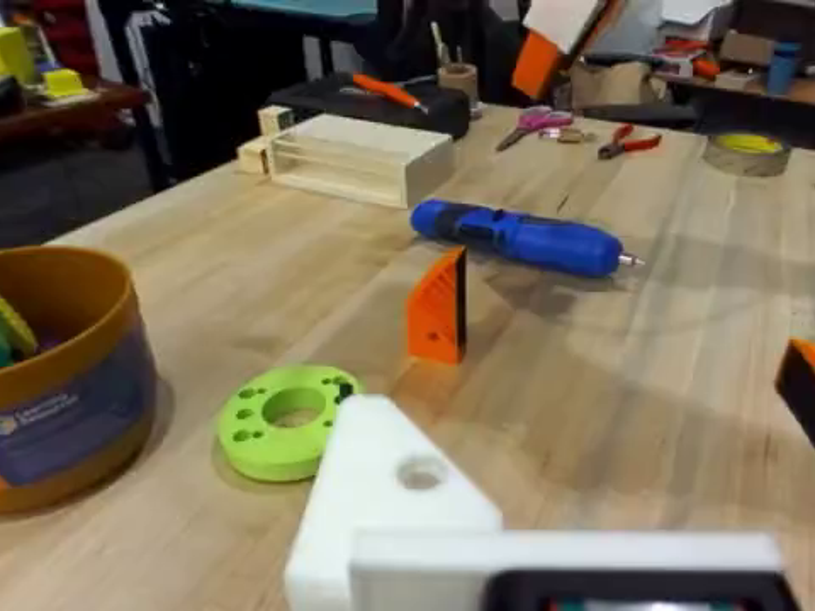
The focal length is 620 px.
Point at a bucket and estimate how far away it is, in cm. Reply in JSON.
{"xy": [44, 374], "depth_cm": 29.3}
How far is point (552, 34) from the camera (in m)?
0.379
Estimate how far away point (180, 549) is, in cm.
31.6
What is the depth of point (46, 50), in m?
1.438
